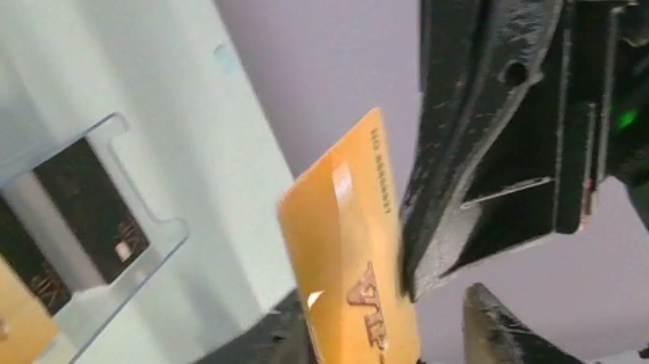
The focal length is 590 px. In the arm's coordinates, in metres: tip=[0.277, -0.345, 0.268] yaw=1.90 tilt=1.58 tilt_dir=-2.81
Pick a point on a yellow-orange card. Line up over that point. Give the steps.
Yellow-orange card: pixel (339, 206)
Spot straight below the gripper: (375, 299)
Error right in the image ≈ -0.031 m
Error up in the image ≈ 0.004 m
Image right, in the arm's axes = (cos(yaw), sin(yaw)) = (cos(1.90), sin(1.90)) = (-0.323, 0.946)
Image up, in the arm's axes = (-sin(yaw), cos(yaw)) = (-0.946, -0.323)
Move = error right × image right + error up × image up = -0.031 × (-0.323, 0.946) + 0.004 × (-0.946, -0.323) = (0.006, -0.031) m
Target = tip + move = (0.277, -0.345) + (0.006, -0.031) = (0.283, -0.376) m
Distance to move = √(0.006² + (-0.031)²) = 0.032 m
Already lined up (within 0.02 m)? 0.032 ≥ 0.02, so no
